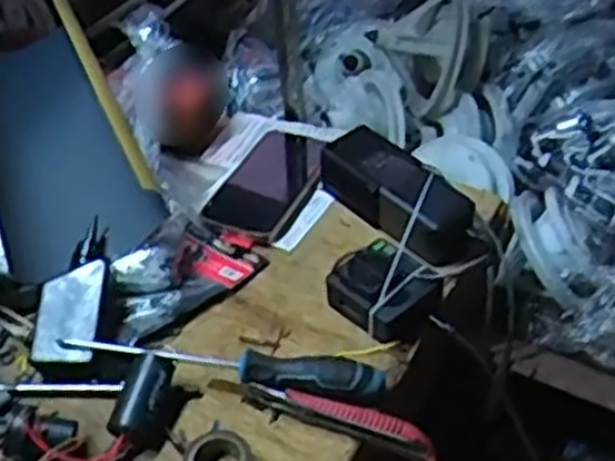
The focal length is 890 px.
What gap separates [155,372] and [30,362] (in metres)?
0.12

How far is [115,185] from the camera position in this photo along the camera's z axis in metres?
0.80

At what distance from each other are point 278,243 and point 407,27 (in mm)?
364

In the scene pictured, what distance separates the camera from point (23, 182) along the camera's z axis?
80.1cm

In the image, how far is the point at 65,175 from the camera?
2.646 feet

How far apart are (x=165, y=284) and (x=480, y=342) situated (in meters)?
0.30

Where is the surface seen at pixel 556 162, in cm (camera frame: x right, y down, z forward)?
(25.3, -7.0, 89.6)

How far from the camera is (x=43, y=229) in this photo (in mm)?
785

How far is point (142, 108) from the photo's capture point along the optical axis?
0.89 metres

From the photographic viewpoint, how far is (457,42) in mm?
1031

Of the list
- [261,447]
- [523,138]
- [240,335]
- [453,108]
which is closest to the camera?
[261,447]

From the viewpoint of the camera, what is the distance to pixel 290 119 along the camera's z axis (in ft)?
3.31

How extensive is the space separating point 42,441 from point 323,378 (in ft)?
0.70

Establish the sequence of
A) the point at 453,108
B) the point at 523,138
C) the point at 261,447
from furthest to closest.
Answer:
the point at 453,108, the point at 523,138, the point at 261,447

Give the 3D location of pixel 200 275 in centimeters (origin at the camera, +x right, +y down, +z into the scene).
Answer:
(-9.8, 4.1, 81.2)

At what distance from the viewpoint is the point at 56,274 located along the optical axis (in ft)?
2.46

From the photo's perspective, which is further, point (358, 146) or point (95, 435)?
point (358, 146)

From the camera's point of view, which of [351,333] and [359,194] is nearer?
[351,333]

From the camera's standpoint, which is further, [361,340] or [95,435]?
[361,340]

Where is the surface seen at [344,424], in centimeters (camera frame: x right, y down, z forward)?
(2.8, 14.8, 67.3)

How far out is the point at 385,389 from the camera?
0.69m

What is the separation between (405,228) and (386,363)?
0.14 m
